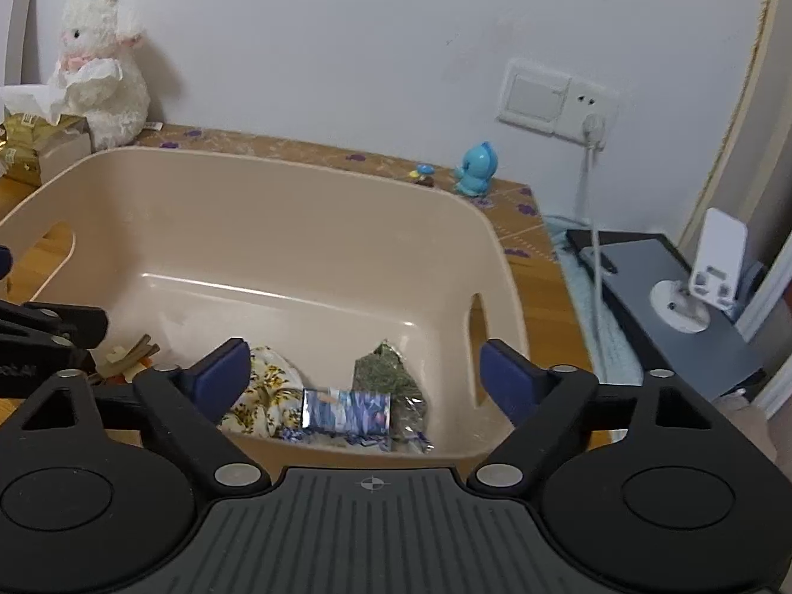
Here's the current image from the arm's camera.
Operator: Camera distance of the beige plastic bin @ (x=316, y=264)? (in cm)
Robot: That's 34.4 cm.
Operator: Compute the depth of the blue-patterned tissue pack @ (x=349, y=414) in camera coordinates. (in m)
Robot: Estimated at 0.236 m.
